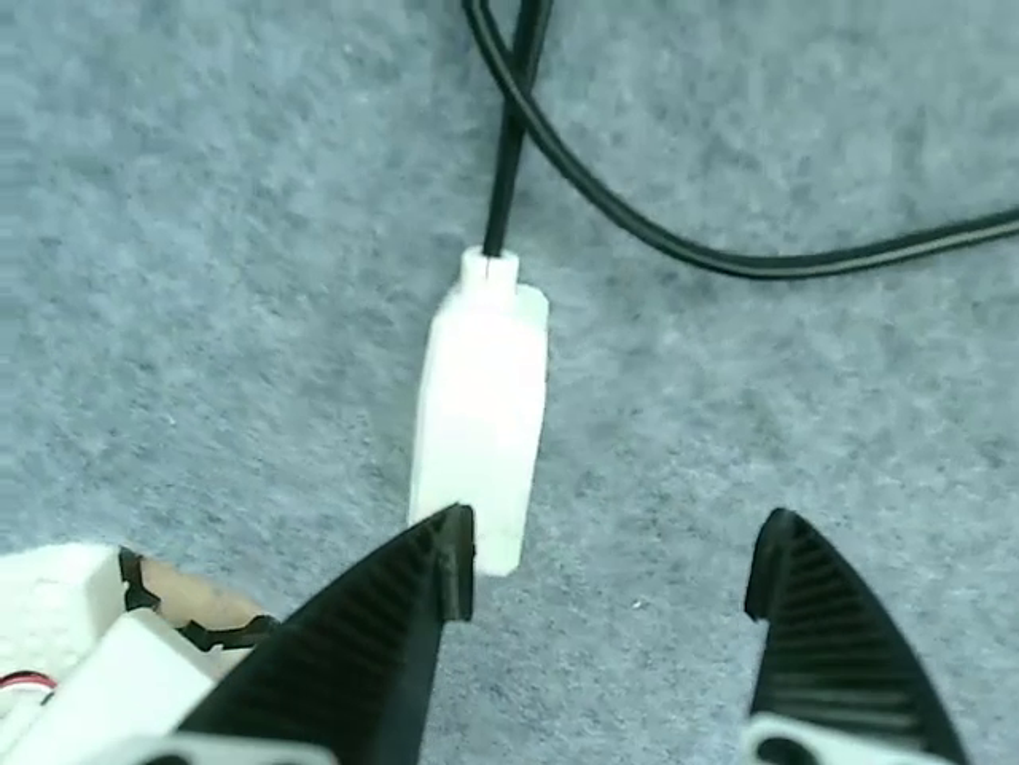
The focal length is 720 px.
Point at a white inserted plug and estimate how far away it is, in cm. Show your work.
Location: (486, 357)
Edges: (419, 401), (542, 420)
Apparent size = √((542 - 419)² + (420 - 401)²) = 124 px
Actual size ≈ 2.3 cm
Distance = focal length × actual size / apparent size = 720 × 2.3 / 124 = 13.4 cm
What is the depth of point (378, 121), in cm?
12.7
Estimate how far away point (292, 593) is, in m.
0.191
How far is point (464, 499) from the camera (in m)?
0.134
